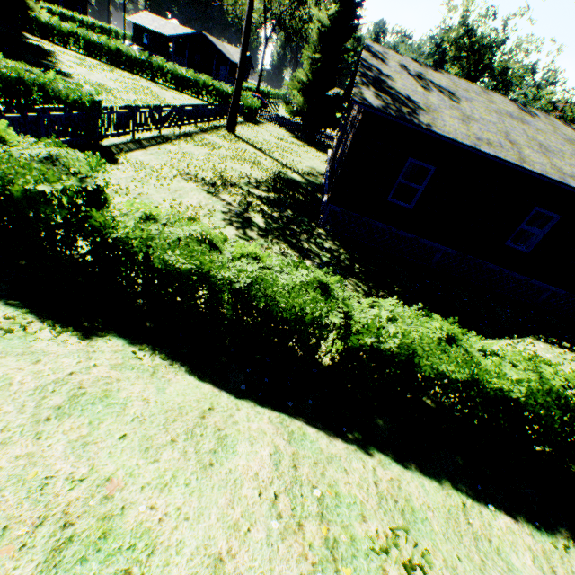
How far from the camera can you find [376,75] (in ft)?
33.0

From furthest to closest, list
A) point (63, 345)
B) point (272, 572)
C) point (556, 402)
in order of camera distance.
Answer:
1. point (556, 402)
2. point (63, 345)
3. point (272, 572)

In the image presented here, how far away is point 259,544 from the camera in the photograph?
233 centimetres

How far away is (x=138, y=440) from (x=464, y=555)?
13.3 feet

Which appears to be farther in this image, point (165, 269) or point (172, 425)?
point (165, 269)

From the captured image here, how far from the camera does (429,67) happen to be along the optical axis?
12.5 meters

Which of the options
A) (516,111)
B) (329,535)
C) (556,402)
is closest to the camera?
(329,535)

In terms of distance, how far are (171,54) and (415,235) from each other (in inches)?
2606

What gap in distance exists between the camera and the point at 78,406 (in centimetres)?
296

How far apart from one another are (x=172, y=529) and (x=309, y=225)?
1073cm

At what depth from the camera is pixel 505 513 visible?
4449 millimetres

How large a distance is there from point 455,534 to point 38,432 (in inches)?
199

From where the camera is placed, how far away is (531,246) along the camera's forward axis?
11.2 m

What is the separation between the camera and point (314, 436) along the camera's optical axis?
4.27 meters

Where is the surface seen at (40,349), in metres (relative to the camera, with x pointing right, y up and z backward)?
(-3.09, -0.78, -3.60)

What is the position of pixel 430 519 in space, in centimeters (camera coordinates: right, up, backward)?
(188, -304, -377)

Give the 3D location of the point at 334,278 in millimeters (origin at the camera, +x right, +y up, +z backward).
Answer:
(836, 167, -5094)

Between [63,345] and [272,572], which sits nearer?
[272,572]

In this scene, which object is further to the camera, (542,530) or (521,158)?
(521,158)

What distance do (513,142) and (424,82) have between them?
4.06m

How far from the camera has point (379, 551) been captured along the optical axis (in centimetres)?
266

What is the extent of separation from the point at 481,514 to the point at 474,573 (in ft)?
4.36

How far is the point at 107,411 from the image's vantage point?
3.03m
